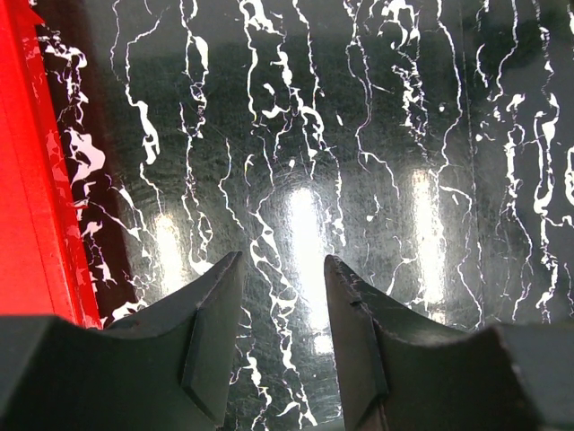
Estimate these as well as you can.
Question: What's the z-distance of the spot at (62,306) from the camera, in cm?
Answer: 22.5

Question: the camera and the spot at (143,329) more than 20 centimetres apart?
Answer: No

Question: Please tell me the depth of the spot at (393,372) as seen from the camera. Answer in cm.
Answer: 6.1

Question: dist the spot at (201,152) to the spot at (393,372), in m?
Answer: 0.274

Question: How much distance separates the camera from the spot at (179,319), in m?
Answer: 0.079

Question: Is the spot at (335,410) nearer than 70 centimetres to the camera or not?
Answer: Yes

